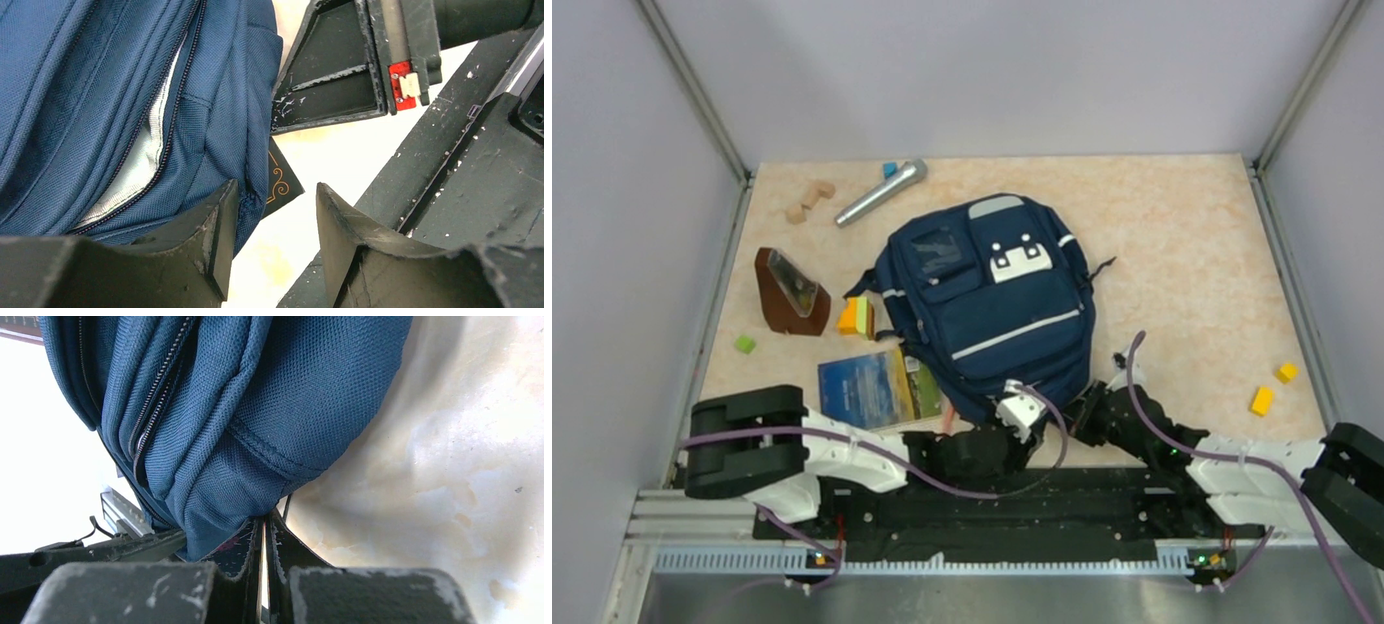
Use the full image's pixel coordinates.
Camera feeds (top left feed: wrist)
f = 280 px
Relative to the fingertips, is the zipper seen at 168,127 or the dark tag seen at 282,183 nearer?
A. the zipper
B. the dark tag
B. the dark tag
